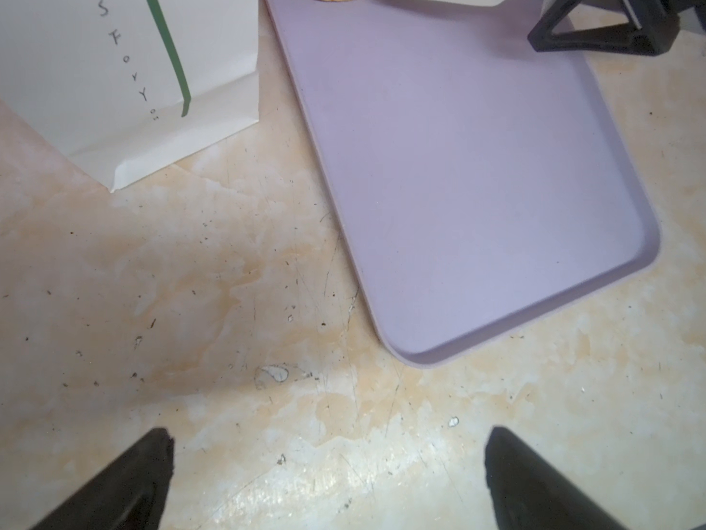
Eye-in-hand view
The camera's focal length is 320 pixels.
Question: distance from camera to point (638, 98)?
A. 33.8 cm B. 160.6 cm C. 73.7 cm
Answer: A.

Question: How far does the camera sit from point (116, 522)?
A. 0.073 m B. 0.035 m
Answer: A.

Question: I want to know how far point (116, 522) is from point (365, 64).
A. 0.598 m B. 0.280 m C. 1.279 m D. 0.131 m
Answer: B.

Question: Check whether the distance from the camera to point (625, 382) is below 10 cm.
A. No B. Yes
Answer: A.

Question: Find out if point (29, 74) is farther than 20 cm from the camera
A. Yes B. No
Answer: B.

